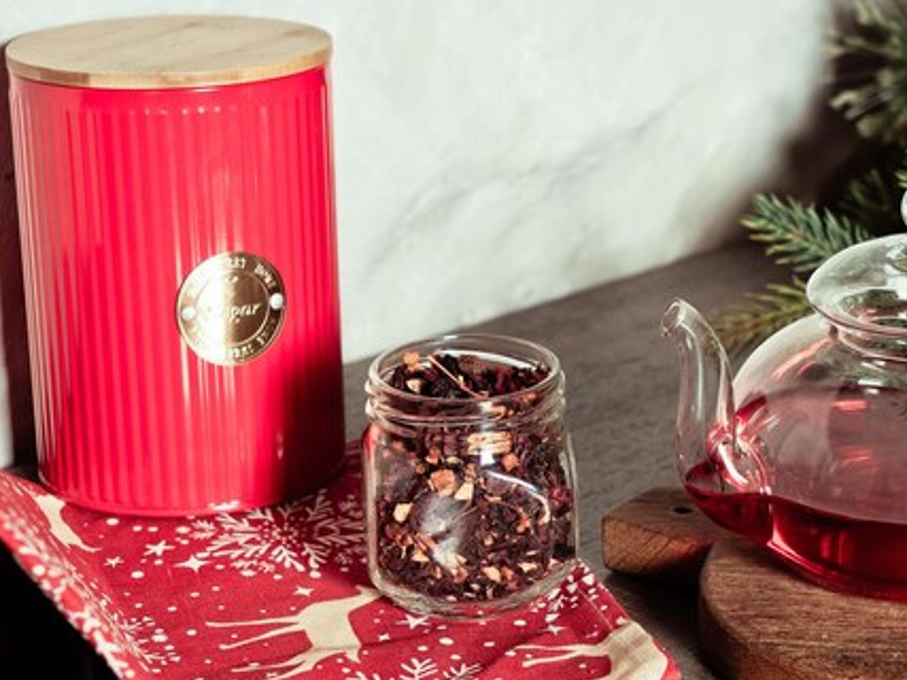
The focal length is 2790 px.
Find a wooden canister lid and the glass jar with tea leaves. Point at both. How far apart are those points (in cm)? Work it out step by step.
Wooden canister lid: pixel (166, 52), depth ≈ 100.6 cm
Glass jar with tea leaves: pixel (468, 474), depth ≈ 94.2 cm
Offset across the image ≈ 18.7 cm
Depth offset = 100.6 - 94.2 = 6.4 cm
Straight-line distance = √(offset across the image² + depth offset²) = √(18.7² + 6.4²) = 19.8 cm
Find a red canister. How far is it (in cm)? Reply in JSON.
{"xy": [177, 260], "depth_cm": 99.9}
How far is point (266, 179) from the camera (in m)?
1.01
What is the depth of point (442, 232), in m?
1.23
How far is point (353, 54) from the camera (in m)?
1.16
